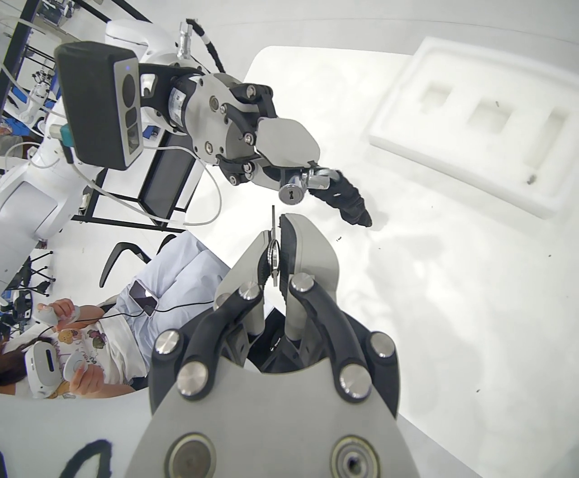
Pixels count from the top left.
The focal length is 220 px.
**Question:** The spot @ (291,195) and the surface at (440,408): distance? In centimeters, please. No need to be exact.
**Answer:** Approx. 44 cm.

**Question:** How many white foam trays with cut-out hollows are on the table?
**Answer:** There is one white foam tray on the table.

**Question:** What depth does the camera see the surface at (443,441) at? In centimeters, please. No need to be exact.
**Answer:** Approx. 31 cm.

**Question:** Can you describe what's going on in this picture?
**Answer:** Seen from a robot's wrist, a gripper holds a small, thin metal item over a white table while another robot arm holds a metal piece nearby, and a seated person with a white headset and handheld controllers is off to the left.

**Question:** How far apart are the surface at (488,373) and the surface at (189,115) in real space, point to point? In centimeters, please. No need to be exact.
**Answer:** Approx. 53 cm.

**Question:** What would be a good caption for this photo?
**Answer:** Two robot grippers meet over a white table while a person with a headset sits nearby.

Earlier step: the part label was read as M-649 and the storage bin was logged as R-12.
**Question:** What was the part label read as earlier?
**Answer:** M-649

